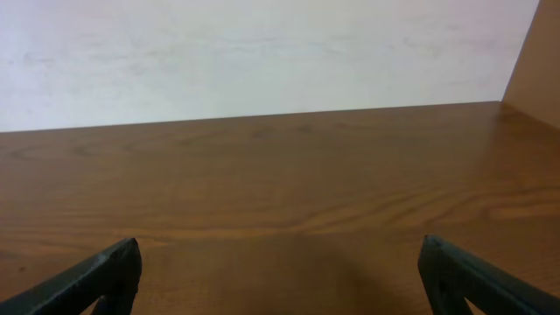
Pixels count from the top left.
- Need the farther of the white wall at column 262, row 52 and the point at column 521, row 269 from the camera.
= white wall at column 262, row 52
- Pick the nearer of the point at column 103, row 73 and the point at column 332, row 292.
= point at column 332, row 292
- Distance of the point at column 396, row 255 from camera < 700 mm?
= yes
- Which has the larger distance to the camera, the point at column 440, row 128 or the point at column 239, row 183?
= point at column 440, row 128
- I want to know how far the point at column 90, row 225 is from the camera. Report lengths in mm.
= 344
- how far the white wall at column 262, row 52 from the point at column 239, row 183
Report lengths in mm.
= 285
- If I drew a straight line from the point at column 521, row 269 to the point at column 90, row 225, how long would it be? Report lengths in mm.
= 471
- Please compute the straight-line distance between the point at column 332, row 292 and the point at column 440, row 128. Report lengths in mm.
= 415
